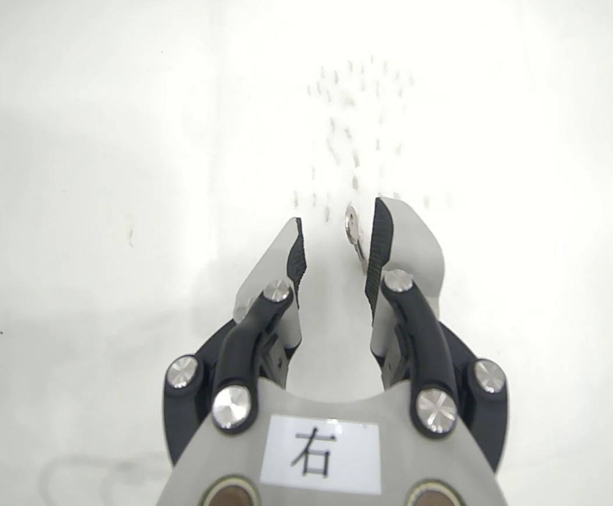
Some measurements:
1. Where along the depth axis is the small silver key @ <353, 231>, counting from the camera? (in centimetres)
14.3 centimetres
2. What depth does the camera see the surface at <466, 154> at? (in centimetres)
14.3 centimetres
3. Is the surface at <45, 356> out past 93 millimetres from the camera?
yes
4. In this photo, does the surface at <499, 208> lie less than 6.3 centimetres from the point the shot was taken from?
no
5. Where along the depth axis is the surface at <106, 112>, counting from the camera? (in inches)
6.3 inches
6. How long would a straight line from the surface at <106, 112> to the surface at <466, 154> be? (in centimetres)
21.6 centimetres
